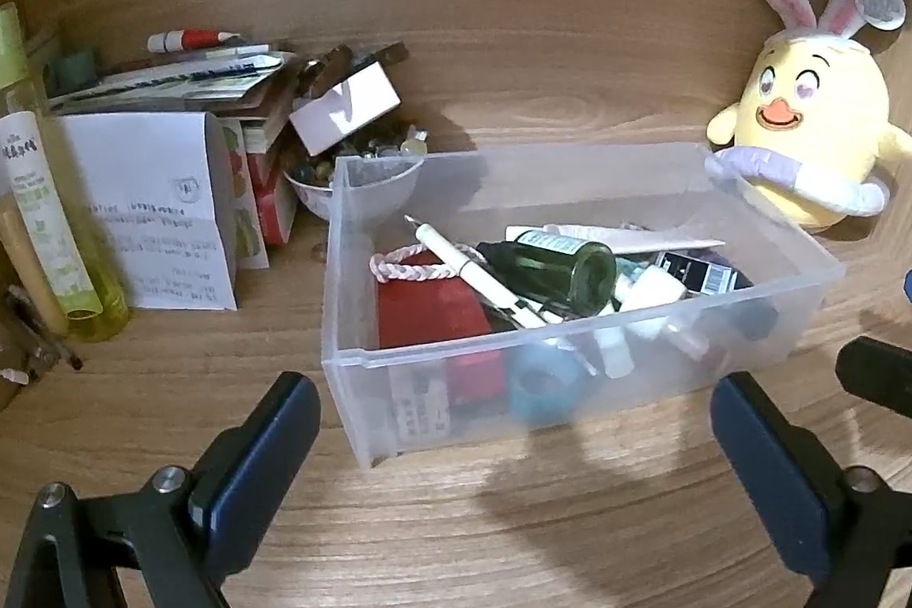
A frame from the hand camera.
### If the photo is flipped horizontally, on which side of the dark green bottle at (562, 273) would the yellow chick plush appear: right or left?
Left.

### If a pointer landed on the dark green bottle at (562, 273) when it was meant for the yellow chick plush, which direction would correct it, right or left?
Right.

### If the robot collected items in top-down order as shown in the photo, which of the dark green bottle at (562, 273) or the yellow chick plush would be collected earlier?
The yellow chick plush.

